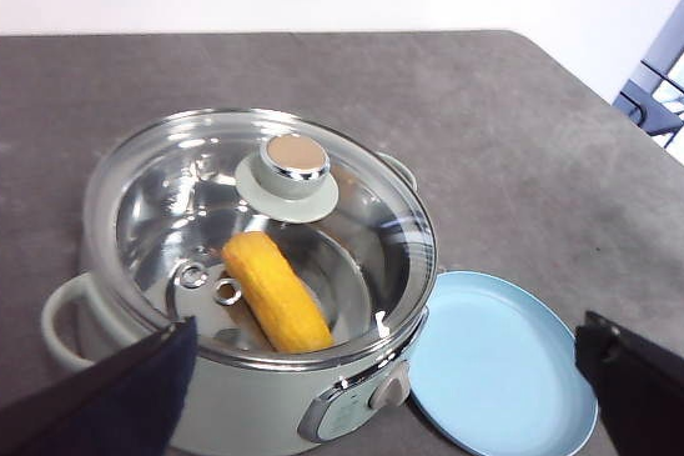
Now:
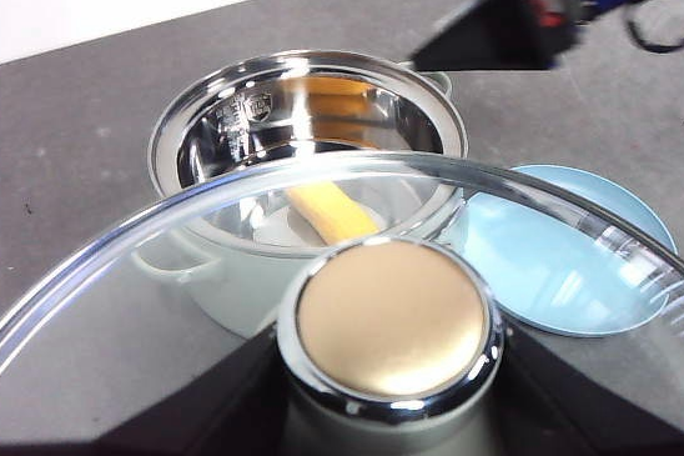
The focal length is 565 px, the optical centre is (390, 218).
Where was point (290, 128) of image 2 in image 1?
[235, 188]
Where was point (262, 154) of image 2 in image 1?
[203, 213]
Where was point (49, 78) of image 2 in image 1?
out of view
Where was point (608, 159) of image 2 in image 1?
[533, 274]
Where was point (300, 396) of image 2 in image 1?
on the gripper
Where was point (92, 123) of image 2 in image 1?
out of view
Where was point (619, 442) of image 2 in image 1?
on the gripper
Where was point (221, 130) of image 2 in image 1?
[166, 186]
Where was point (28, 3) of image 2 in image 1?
out of view
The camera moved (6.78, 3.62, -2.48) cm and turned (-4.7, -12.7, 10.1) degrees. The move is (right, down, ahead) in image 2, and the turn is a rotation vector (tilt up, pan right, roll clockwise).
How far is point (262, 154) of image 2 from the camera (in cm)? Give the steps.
Same point in image 1: (203, 213)
Lens distortion: small
Without the rotation = (203, 213) rotated by (4.7, 12.7, -10.1) degrees = (332, 189)
Parallax in x = 332 − 262 = 70 px
Pixels from centre = 332 − 390 = -58 px
Depth = (focal length × move right − pixels from centre × move ahead) ÷ parallax = (565 × 6.78 − (-58) × (-2.48)) ÷ 70 = (3830.7 − 143.84) ÷ 70 = 3686.86 ÷ 70 = 52.7 cm
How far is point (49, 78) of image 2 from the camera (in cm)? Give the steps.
Same point in image 1: out of view, so can't triangulate
Estimated depth ≈ 70.3 cm
